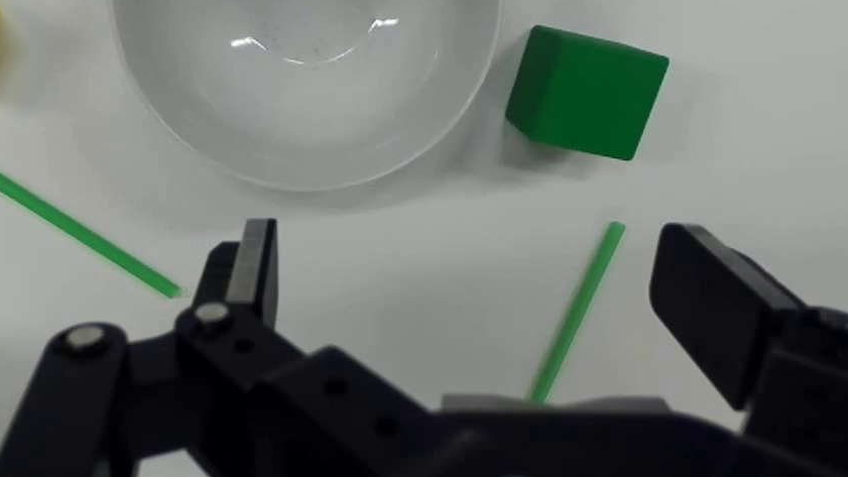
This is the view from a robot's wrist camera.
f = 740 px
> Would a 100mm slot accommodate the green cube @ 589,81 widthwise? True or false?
true
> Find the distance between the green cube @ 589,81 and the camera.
12.7in or so.
